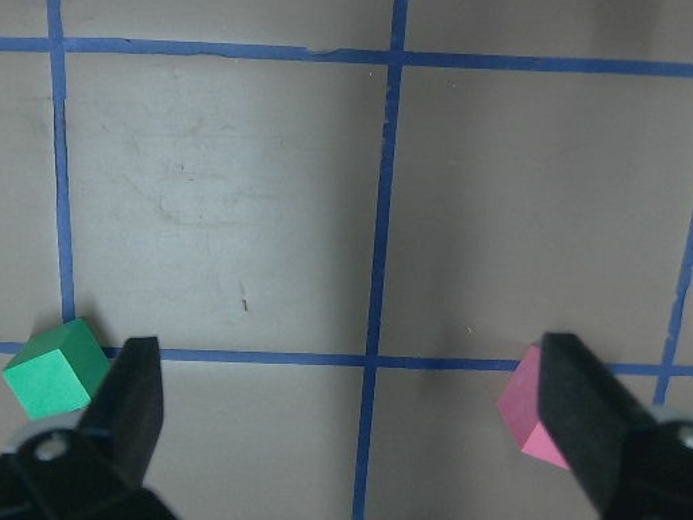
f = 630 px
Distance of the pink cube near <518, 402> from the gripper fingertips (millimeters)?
about 386 millimeters

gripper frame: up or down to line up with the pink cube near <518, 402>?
down

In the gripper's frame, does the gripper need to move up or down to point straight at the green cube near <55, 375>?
down

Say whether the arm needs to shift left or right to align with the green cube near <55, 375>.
left

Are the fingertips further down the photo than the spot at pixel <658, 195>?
yes

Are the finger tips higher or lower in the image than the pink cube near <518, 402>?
higher

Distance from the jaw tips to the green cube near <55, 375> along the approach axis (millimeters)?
about 260 millimeters

